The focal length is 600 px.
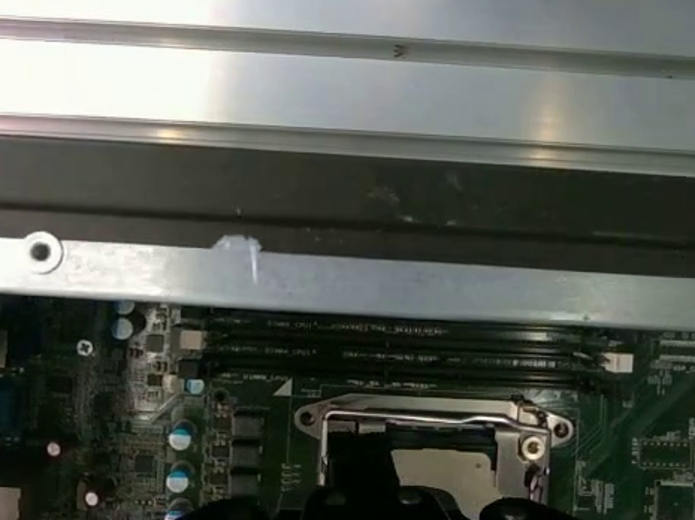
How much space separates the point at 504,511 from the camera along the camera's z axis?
11.2 centimetres

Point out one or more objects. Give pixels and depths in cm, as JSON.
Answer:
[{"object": "cpu cover", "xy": [425, 420], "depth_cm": 21.8}, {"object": "tall back wall", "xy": [328, 271], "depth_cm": 7.0}]

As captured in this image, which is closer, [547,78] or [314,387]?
[314,387]

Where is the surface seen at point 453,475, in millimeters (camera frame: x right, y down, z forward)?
(37, 76, 215)

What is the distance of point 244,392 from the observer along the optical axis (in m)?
0.217

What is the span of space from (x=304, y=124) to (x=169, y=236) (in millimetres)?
183

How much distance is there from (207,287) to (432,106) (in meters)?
0.197

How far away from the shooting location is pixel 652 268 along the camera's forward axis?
0.072 m

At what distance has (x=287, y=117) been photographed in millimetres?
243

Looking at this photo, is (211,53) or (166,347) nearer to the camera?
(166,347)

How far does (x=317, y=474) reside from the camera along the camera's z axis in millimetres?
219

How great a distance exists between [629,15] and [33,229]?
0.259m

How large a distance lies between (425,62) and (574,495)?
180 mm

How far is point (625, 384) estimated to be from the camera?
0.743ft

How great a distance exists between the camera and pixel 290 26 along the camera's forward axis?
9.44 inches

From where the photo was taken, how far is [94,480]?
214 mm

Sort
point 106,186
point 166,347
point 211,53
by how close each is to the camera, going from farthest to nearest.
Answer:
point 211,53 > point 166,347 > point 106,186

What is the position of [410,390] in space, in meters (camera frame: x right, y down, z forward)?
(0.023, 0.048, 0.221)
